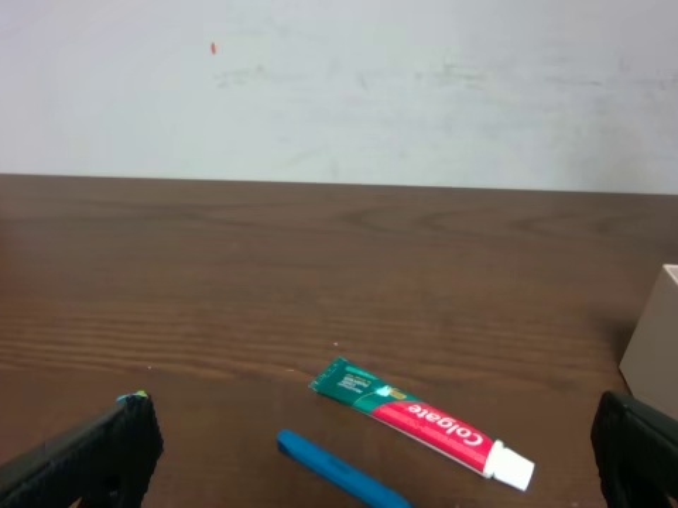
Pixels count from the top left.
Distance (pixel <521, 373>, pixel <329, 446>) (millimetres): 149
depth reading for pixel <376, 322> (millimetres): 376
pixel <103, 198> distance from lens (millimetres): 585
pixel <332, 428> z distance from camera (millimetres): 289
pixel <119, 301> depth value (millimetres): 406
